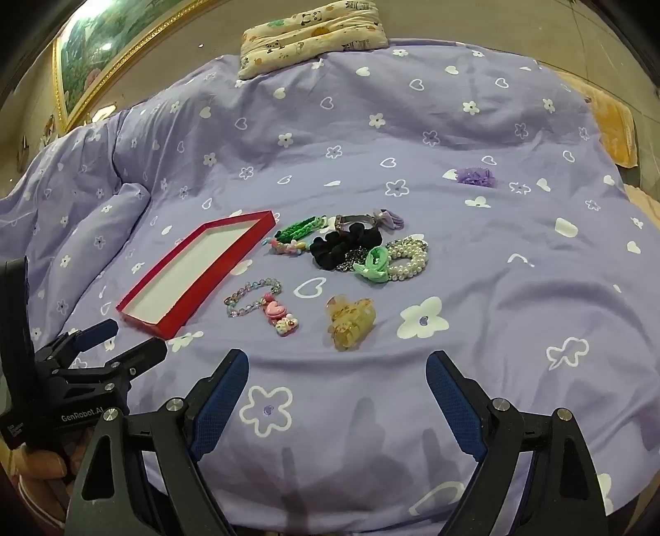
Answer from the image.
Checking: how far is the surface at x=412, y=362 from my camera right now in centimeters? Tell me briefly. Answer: Maybe 16.9 centimetres.
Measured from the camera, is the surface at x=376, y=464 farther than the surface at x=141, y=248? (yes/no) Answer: no
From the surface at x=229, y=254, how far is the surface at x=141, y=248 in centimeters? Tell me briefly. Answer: The distance is about 44.7 centimetres.
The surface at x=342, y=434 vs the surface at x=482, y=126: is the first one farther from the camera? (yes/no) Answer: no
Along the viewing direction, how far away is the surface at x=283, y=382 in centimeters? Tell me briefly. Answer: Its depth is about 18.0 centimetres.
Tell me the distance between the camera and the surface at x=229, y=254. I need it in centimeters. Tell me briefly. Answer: 35.6 centimetres.
